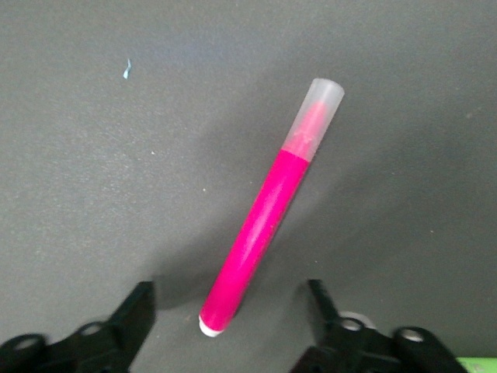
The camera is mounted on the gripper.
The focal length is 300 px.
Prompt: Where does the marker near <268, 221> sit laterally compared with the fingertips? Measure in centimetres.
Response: Right: 1.9 centimetres.

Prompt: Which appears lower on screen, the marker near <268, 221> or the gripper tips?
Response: The gripper tips.

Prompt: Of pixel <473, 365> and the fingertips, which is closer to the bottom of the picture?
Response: Pixel <473, 365>.

